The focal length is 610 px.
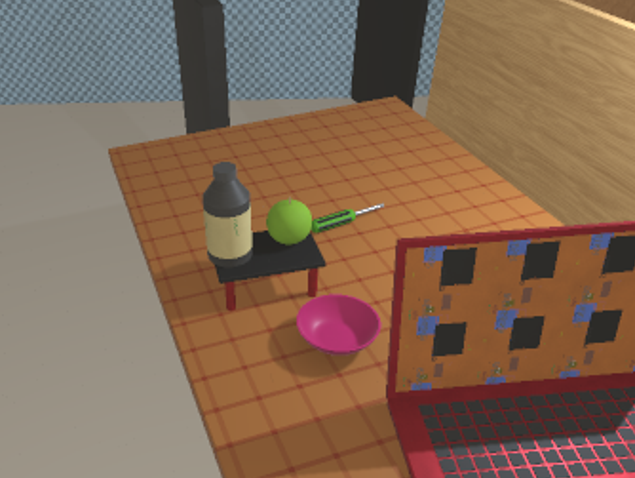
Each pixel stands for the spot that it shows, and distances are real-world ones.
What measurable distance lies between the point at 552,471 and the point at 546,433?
5.1 centimetres

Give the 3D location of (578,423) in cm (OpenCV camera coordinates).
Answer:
(29.4, 21.1, 71.0)

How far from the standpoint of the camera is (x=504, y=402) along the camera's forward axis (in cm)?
72.9

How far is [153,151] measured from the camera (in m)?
1.241

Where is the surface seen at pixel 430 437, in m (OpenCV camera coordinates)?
(0.126, 0.223, 0.682)

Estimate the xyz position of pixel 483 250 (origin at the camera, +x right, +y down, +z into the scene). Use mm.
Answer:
(173, 15, 674)

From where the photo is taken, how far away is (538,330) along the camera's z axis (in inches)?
28.53

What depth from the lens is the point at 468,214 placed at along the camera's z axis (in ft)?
3.554

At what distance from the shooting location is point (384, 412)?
72.3 centimetres

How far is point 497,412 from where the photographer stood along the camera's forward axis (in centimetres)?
71.7

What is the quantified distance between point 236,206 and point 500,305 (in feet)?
1.113

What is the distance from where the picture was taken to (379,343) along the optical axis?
81.8 centimetres

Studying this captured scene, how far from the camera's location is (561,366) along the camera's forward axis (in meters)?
0.750

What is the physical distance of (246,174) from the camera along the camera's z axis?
3.855 feet
